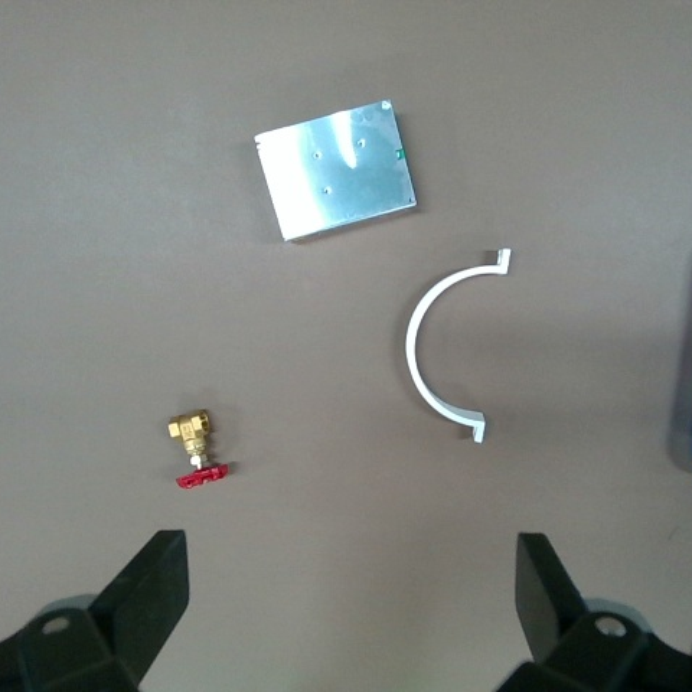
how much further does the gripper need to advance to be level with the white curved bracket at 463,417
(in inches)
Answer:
16.2 inches
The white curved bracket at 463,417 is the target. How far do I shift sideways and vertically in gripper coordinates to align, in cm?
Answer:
8.9 centimeters right, then 4.1 centimeters down
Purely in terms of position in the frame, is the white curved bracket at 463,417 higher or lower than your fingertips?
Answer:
higher
